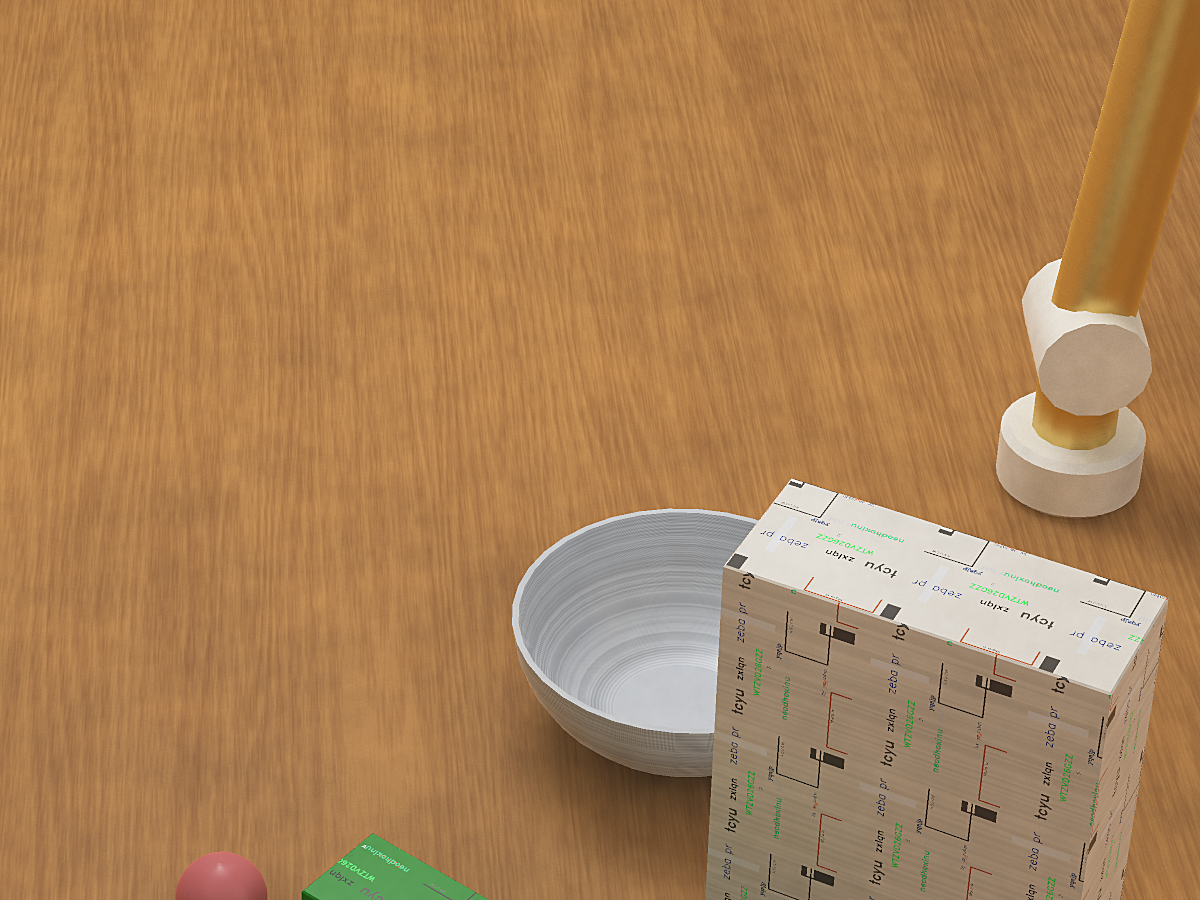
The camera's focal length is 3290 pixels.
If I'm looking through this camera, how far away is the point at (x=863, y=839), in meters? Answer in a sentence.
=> It's 1.34 m away.
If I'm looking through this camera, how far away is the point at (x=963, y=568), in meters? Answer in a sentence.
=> It's 1.29 m away.
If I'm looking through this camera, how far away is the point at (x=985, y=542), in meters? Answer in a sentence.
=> It's 1.31 m away.
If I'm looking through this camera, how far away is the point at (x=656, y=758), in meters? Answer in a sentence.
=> It's 1.47 m away.
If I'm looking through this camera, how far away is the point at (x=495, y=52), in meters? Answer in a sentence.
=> It's 2.05 m away.
